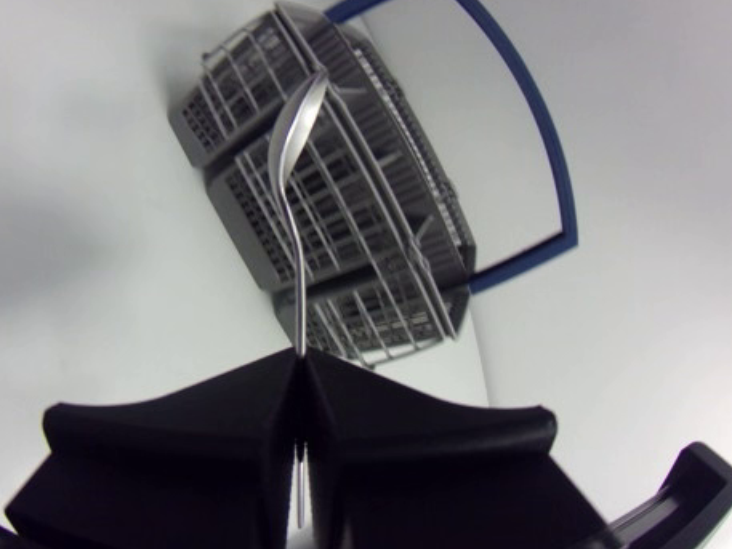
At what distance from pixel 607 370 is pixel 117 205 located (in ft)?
2.476

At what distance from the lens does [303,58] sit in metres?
0.162

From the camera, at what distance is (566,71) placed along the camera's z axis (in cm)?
57.0

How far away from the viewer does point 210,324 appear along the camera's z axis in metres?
0.206

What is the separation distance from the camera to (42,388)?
110mm

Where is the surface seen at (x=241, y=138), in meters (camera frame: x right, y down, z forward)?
(-0.074, -0.083, 0.200)

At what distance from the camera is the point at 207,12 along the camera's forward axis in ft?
0.914

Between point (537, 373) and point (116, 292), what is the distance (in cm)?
69.5

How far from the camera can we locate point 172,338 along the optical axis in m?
0.180

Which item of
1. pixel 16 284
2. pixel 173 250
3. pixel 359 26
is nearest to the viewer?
pixel 16 284

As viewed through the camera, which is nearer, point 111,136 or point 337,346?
point 111,136

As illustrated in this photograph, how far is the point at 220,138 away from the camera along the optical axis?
20.5 centimetres

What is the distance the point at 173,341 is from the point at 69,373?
65 millimetres

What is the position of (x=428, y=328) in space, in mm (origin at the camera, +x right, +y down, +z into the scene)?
(37, 32, 209)

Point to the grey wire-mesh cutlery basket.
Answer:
(367, 197)

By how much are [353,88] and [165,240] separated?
0.531ft

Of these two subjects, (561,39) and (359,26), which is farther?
(359,26)

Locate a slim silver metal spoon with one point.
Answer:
(300, 125)

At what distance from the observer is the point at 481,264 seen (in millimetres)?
697
